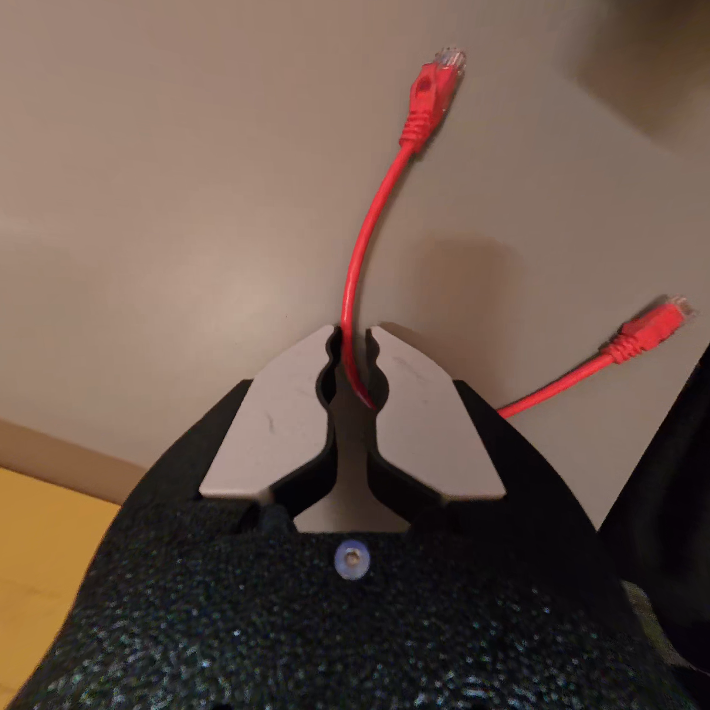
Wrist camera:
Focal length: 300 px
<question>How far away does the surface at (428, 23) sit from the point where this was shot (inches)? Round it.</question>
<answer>approximately 5 inches</answer>
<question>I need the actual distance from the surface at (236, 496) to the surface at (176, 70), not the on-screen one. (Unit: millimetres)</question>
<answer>approximately 168 millimetres</answer>
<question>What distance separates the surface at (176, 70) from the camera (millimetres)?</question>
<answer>approximately 124 millimetres</answer>
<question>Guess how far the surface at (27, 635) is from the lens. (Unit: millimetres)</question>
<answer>approximately 113 millimetres</answer>
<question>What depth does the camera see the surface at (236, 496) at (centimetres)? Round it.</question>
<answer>approximately 6 centimetres</answer>
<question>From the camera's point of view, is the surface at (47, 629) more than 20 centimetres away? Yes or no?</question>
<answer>no</answer>
